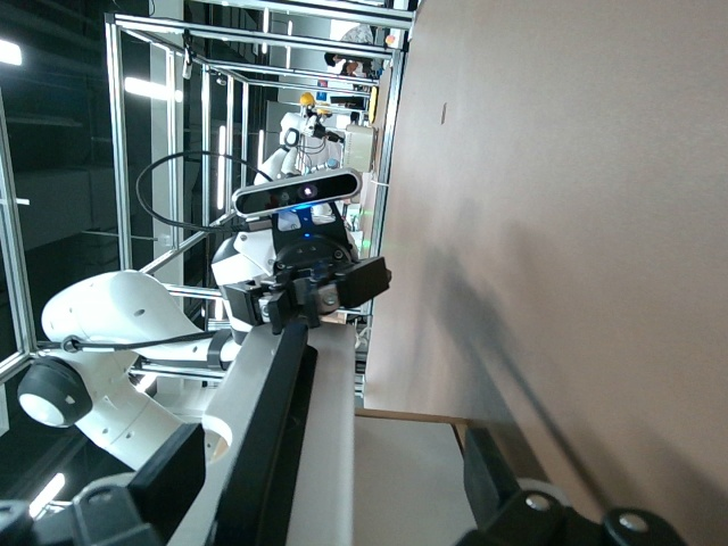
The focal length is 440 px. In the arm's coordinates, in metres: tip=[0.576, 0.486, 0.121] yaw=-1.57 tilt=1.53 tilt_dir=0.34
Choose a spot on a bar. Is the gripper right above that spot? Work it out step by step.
Bar: at (272, 414)
Spot straight below the gripper: (651, 457)
Gap right in the picture ≈ -0.026 m
Gap up in the picture ≈ 0.034 m
Picture right, in the arm's axes = (cos(yaw), sin(yaw)) = (cos(-1.57), sin(-1.57)) = (0.001, -1.000)
Picture up, in the arm's axes = (-sin(yaw), cos(yaw)) = (1.000, 0.001)
Move = gap right · picture right + gap up · picture up = -0.026 · (0.001, -1.000) + 0.034 · (1.000, 0.001) = (0.034, 0.026) m
Goal = tip + move = (0.576, 0.486) + (0.034, 0.026) = (0.610, 0.512) m
Distance to move = √(0.034² + 0.026²) = 0.043 m
Lined up (within 0.02 m)? 0.043 ≥ 0.02, so no
